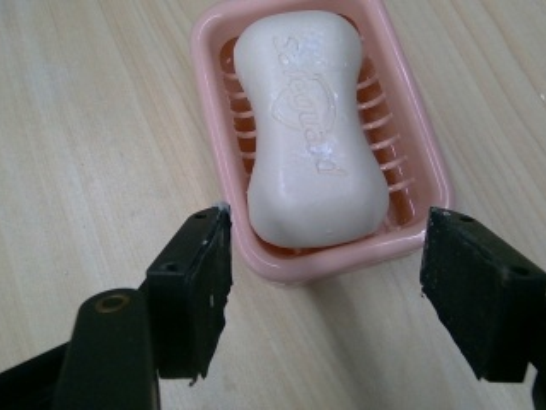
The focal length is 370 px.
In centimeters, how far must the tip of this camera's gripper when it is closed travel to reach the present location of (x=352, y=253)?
2.9

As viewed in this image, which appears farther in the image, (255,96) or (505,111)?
(505,111)

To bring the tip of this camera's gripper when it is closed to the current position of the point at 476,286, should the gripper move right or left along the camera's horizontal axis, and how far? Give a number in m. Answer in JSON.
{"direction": "right", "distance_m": 0.028}

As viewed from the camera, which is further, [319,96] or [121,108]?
[121,108]

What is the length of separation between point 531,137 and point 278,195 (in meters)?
0.135

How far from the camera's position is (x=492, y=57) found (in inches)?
7.16

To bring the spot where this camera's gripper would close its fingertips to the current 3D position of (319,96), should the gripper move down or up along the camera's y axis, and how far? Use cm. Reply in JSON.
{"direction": "up", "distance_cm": 4.5}

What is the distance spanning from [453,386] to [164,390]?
0.400 feet

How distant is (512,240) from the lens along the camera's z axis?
16.4 cm

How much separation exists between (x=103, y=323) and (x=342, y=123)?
0.097 m

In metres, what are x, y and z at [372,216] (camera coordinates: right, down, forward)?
(0.035, 0.004, 0.128)

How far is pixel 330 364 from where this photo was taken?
157 mm

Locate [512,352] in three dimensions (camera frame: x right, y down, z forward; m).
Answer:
(0.046, 0.028, 0.069)

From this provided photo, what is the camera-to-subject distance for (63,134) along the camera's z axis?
187 mm

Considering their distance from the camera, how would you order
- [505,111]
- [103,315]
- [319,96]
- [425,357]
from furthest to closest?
[505,111] → [425,357] → [319,96] → [103,315]

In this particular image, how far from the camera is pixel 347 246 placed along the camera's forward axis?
0.135 m

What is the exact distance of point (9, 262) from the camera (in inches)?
6.87

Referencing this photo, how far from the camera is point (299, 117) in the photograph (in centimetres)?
13.0

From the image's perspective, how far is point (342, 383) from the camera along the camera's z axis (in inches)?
6.11

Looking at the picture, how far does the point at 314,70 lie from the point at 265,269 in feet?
0.243

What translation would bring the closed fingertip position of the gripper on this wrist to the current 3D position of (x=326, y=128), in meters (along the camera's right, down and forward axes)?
(0.004, -0.033, 0.016)

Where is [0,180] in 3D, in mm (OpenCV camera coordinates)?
(-130, -12, 183)

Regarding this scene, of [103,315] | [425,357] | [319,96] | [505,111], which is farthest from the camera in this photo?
[505,111]

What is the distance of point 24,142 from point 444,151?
0.671ft

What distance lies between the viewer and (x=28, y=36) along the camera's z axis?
201 mm

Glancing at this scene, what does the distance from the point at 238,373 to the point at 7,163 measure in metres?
0.149

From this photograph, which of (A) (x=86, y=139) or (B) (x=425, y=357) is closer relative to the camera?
(B) (x=425, y=357)
